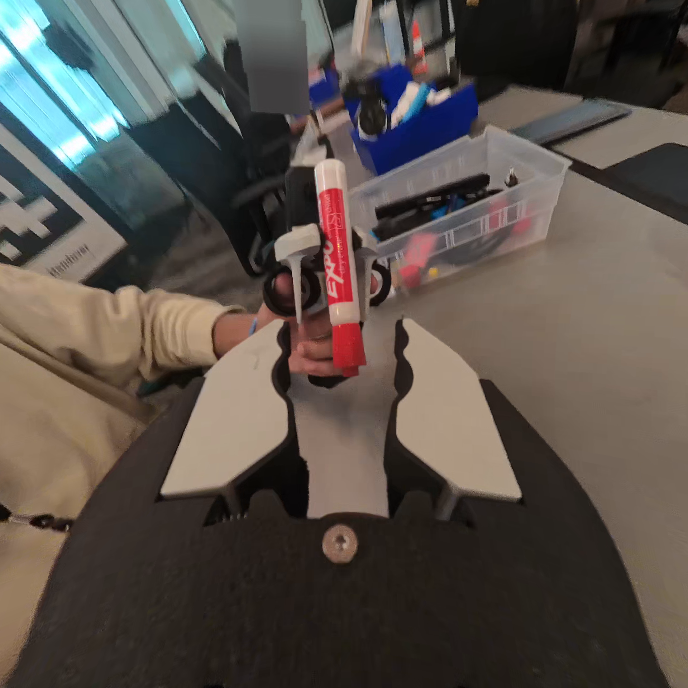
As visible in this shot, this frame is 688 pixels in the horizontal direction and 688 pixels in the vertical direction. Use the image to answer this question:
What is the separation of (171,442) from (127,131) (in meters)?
1.260

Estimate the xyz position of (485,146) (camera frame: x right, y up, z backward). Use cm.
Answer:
(23.8, 33.3, -48.8)

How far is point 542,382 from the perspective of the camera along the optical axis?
294 mm

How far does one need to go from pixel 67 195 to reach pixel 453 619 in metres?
0.768

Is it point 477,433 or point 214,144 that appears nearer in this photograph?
point 477,433

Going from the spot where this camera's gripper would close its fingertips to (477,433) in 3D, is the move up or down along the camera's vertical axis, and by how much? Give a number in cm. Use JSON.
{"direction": "down", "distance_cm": 3.3}

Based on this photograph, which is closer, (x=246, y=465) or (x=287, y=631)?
(x=287, y=631)

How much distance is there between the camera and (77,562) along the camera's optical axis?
0.050m

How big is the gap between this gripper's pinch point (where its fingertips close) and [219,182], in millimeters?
1300

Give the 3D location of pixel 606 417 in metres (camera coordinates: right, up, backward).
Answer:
(0.232, -0.065, -0.256)

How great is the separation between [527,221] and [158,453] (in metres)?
0.469

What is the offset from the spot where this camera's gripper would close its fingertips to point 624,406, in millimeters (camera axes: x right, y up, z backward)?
(248, -65, -112)

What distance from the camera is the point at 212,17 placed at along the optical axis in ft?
11.623

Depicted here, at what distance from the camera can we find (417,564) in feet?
0.153

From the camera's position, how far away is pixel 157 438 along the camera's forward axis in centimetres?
7.1

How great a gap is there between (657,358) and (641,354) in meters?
0.011

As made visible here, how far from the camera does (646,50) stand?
1981 millimetres

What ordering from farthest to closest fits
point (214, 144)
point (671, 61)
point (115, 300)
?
point (671, 61) > point (214, 144) > point (115, 300)

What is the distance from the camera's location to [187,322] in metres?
0.411

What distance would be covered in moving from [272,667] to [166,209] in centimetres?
517.1

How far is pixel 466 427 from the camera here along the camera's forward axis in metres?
0.075

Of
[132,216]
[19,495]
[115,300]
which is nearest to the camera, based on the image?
[19,495]

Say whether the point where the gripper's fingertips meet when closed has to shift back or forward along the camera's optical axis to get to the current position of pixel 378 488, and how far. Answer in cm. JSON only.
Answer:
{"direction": "forward", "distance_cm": 14.7}

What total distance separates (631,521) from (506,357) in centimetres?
16.4

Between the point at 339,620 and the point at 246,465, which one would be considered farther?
the point at 246,465

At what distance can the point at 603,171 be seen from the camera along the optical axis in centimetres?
45.5

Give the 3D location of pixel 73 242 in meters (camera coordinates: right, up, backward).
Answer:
(-0.503, 0.189, -0.538)
